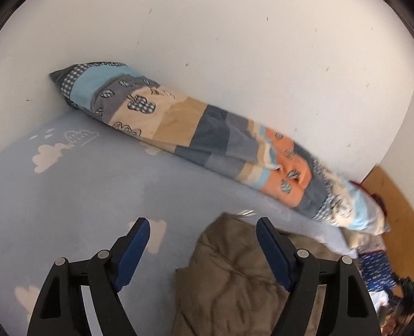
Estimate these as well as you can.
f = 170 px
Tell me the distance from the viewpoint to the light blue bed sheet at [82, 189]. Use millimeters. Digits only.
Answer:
308
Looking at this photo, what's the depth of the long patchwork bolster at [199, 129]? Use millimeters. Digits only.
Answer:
528
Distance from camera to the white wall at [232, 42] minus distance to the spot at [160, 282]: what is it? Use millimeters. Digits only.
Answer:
463
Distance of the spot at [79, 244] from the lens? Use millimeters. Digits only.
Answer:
218
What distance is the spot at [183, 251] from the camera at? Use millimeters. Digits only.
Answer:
307
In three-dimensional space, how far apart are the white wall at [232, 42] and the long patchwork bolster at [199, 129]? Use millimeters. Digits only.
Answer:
588
